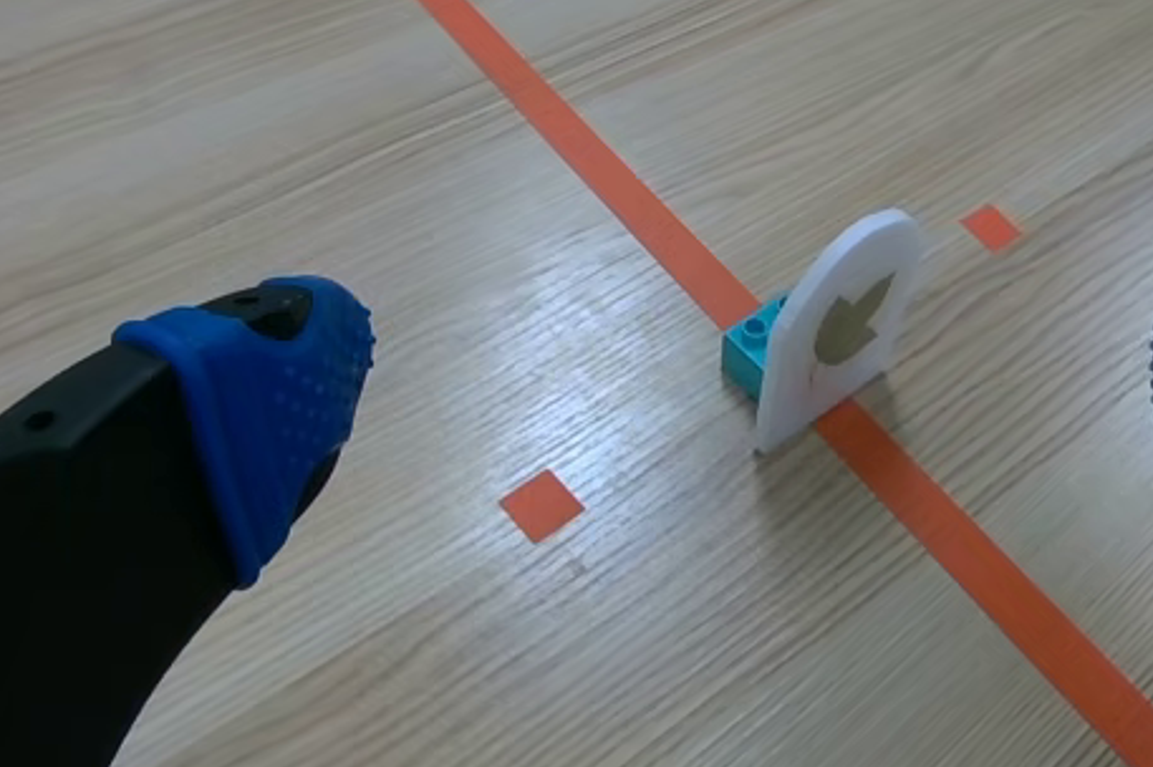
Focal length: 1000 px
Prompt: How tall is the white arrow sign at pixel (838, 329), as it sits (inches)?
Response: Its top is 3.3 inches up.

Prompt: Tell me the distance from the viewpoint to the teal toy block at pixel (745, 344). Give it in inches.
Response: Approximately 13.2 inches.

